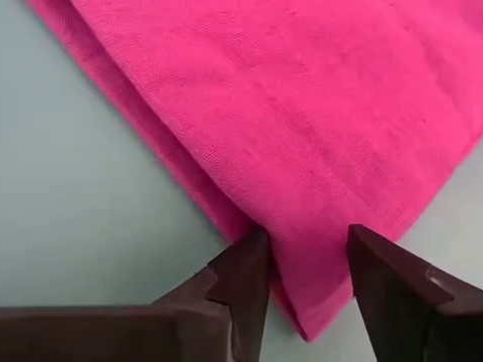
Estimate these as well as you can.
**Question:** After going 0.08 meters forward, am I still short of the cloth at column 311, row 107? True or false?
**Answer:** false

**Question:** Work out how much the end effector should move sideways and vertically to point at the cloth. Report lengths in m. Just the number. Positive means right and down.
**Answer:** [0.004, -0.039]

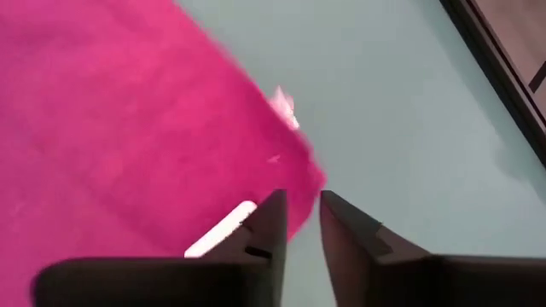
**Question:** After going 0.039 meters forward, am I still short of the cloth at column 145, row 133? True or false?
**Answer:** true

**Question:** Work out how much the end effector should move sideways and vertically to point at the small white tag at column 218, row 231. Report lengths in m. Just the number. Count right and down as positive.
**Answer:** [-0.046, 0.048]

